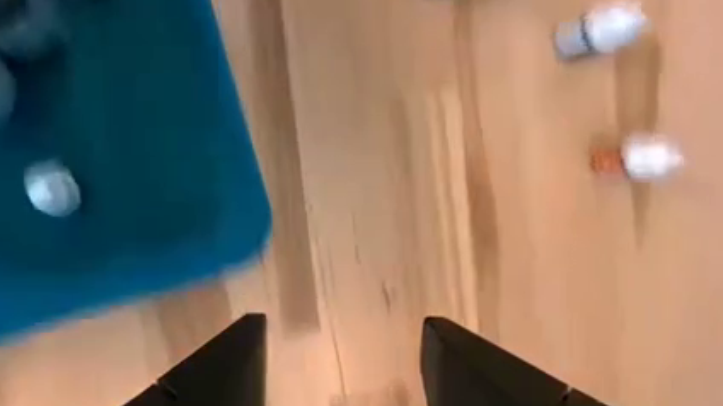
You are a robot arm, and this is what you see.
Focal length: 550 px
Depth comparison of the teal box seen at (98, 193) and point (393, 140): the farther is point (393, 140).
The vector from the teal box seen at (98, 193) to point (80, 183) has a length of 0.9 cm.
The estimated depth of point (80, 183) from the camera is 24.3 cm.
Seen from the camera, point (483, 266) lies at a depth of 30.3 cm.
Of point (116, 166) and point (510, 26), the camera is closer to point (116, 166).
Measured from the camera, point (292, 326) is 27.3 cm away.
